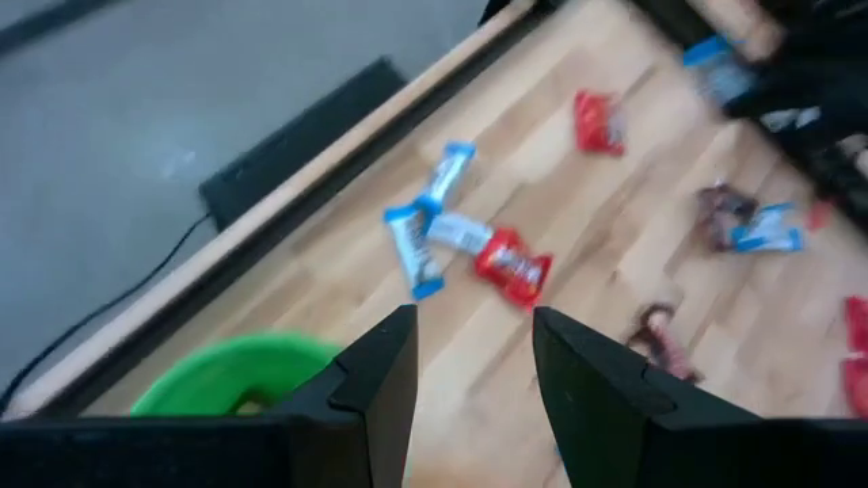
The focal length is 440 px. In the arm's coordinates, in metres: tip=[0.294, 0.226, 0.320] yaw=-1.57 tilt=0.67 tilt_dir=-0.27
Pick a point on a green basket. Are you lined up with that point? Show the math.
Green basket: at (236, 377)
Going straight down, the gripper lands at: (377, 367)
Gap right in the picture ~ -0.109 m
Gap up in the picture ~ -0.011 m
Picture right, in the arm's axes = (cos(yaw), sin(yaw)) = (cos(-1.57), sin(-1.57)) = (0.001, -1.000)
Picture up, in the arm's axes = (-sin(yaw), cos(yaw)) = (1.000, 0.001)
Move = gap right * picture right + gap up * picture up = -0.109 * (0.001, -1.000) + (-0.011) * (1.000, 0.001) = (-0.011, 0.109) m
Goal = tip + move = (0.294, 0.226) + (-0.011, 0.109) = (0.283, 0.335) m
Length of the move = sqrt((-0.011)**2 + 0.109**2) = 0.110 m
Lined up (within 0.02 m)? 0.110 >= 0.02, so no
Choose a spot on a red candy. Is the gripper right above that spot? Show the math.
Red candy: at (507, 266)
Going straight down, the gripper lands at: (377, 367)
Gap right in the picture ~ 0.128 m
Gap up in the picture ~ 0.102 m
Picture right, in the arm's axes = (cos(yaw), sin(yaw)) = (cos(-1.57), sin(-1.57)) = (0.001, -1.000)
Picture up, in the arm's axes = (-sin(yaw), cos(yaw)) = (1.000, 0.001)
Move = gap right * picture right + gap up * picture up = 0.128 * (0.001, -1.000) + 0.102 * (1.000, 0.001) = (0.102, -0.128) m
Goal = tip + move = (0.294, 0.226) + (0.102, -0.128) = (0.396, 0.098) m
Length of the move = sqrt(0.102**2 + (-0.128)**2) = 0.164 m
Lined up (within 0.02 m)? 0.164 >= 0.02, so no
